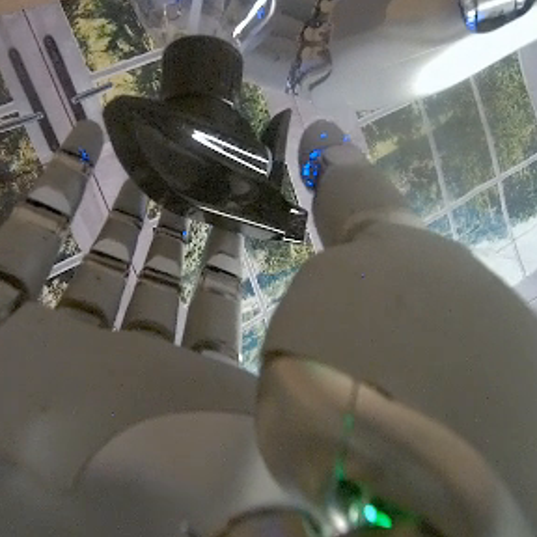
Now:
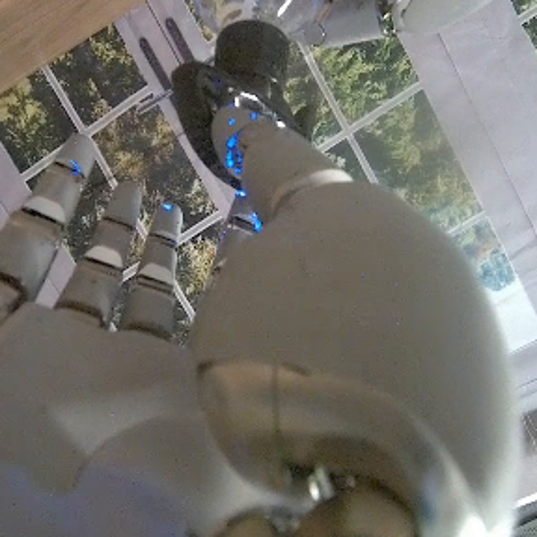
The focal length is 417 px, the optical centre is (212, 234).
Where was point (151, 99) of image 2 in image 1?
[16, 119]
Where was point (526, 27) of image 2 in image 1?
[363, 130]
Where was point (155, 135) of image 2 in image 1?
[16, 159]
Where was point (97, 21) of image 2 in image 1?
out of view
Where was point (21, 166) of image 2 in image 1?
out of view
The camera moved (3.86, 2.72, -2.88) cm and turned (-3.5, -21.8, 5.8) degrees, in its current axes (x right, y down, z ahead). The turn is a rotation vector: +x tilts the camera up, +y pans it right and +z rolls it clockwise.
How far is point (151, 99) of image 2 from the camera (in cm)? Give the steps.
Same point in image 1: (16, 119)
Lens distortion: small, but non-square pixels can throw off triangulation
Depth ≈ 60.0 cm
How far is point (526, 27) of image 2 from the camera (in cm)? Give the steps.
Same point in image 1: (363, 130)
Lens distortion: small, but non-square pixels can throw off triangulation
Depth ≈ 56.5 cm
